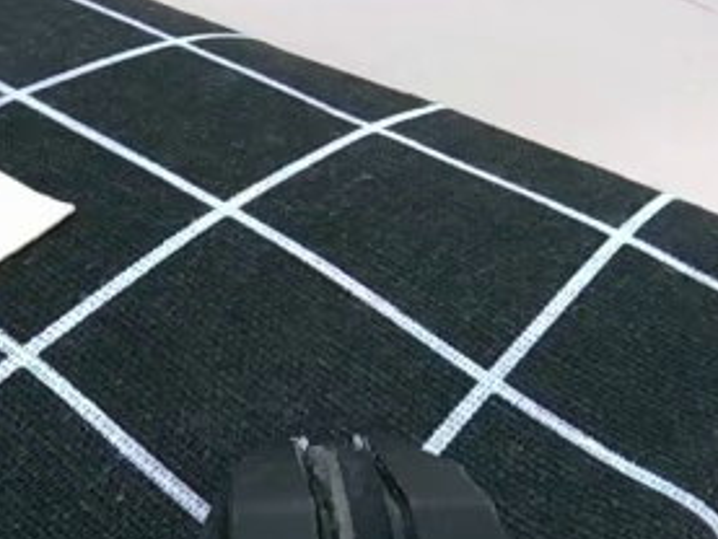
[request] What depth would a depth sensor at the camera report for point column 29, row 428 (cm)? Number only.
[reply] 10.7
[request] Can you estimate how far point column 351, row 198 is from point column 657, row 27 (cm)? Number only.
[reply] 14.5
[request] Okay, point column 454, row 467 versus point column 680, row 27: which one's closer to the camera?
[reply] point column 454, row 467
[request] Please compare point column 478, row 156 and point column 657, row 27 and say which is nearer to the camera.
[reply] point column 478, row 156
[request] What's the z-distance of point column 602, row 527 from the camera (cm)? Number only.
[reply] 10.8
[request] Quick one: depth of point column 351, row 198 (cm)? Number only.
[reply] 14.8
